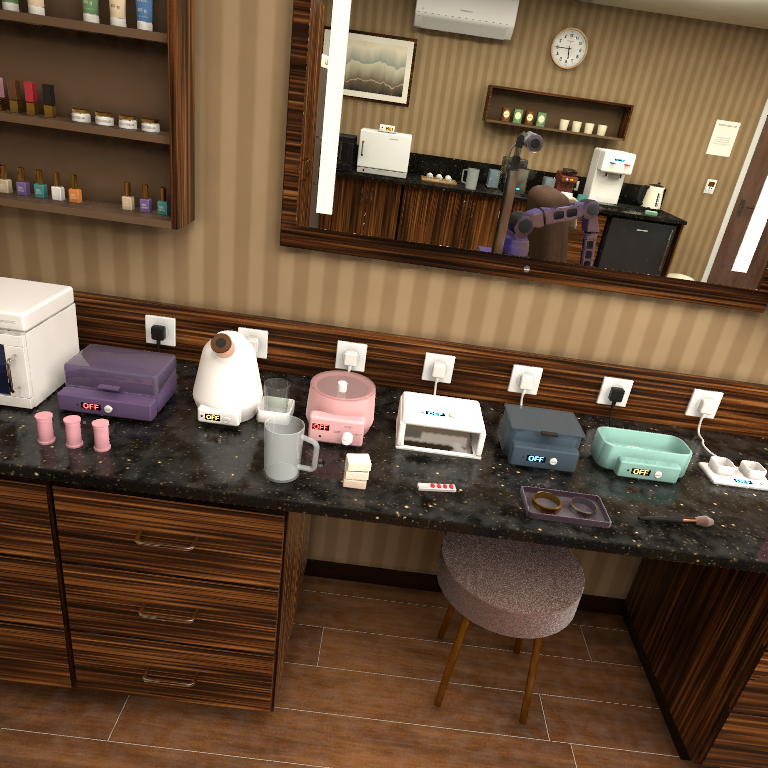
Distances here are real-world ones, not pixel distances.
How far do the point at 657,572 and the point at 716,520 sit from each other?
608mm

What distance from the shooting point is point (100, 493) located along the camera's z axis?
127.4cm

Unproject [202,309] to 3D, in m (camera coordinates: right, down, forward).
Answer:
(-0.505, -0.207, 1.701)

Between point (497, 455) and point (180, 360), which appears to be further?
point (180, 360)

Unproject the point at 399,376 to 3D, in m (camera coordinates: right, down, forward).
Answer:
(0.045, -0.022, 1.758)

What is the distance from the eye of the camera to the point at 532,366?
172.9 centimetres

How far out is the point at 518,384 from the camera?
173.6 centimetres

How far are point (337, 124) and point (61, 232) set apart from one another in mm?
803

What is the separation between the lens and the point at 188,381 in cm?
164.9

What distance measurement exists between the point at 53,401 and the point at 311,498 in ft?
2.312

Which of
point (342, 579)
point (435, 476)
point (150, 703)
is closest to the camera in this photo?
point (435, 476)

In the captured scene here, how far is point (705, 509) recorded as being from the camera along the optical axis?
1411mm

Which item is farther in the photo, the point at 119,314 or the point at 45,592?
the point at 119,314

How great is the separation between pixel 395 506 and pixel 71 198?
1105 mm

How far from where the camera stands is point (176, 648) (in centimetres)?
146.0

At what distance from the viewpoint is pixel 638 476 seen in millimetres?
1480

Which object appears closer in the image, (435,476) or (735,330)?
(435,476)

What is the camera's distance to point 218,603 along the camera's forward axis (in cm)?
139.3

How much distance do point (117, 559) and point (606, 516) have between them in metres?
1.072

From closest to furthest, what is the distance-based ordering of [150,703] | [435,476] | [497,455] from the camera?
1. [435,476]
2. [497,455]
3. [150,703]

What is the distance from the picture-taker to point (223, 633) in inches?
56.42

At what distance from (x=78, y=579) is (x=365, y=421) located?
0.740m

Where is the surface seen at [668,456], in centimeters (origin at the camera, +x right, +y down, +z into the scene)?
(69.0, 17.6, 148.2)
